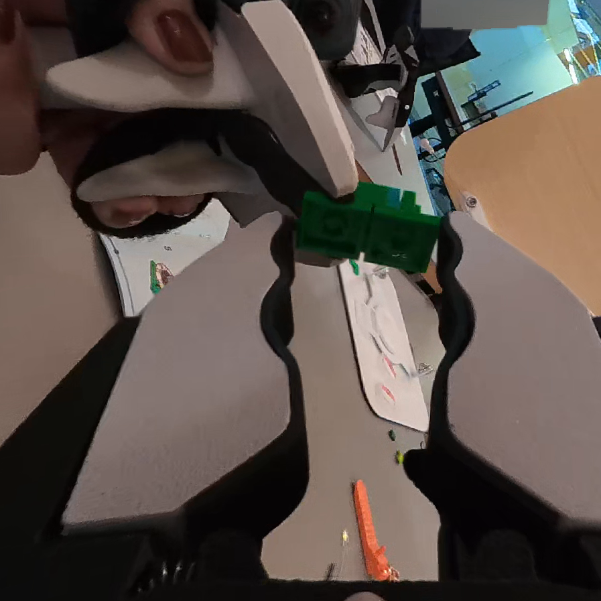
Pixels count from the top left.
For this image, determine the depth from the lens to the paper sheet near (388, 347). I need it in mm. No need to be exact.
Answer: 631
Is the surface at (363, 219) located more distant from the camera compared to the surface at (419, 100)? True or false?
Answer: false
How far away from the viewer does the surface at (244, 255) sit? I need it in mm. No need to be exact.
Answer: 111
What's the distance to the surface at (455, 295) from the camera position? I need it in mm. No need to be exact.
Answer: 96
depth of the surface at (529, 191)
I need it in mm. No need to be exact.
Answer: 549
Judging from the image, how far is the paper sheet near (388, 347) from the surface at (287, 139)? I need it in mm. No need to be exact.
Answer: 519
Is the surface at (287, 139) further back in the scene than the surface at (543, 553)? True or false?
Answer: true
